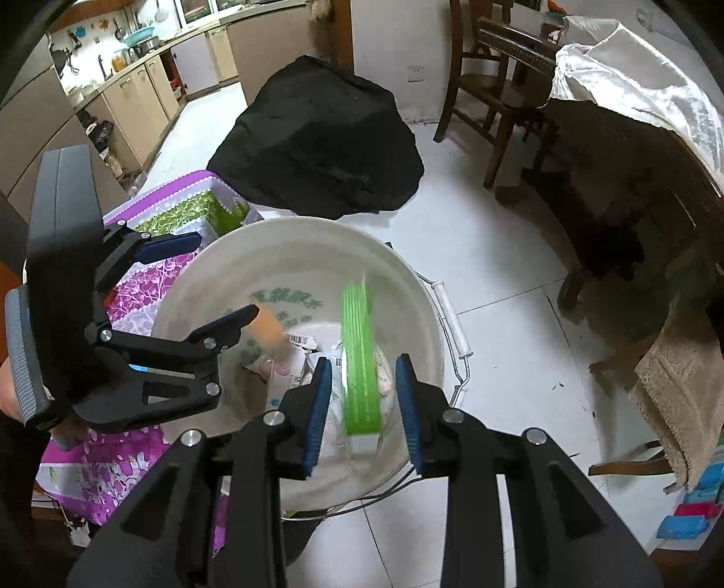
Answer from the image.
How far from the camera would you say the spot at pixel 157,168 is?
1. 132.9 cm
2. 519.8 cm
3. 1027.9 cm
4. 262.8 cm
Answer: 1
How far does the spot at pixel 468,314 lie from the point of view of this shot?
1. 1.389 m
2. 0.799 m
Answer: 2
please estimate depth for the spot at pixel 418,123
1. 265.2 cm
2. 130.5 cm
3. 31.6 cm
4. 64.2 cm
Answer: 2
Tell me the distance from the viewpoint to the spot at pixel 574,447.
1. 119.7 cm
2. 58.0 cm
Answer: 2
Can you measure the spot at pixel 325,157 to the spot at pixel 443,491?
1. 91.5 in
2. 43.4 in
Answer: 2
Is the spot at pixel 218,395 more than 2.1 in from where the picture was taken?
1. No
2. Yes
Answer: 2
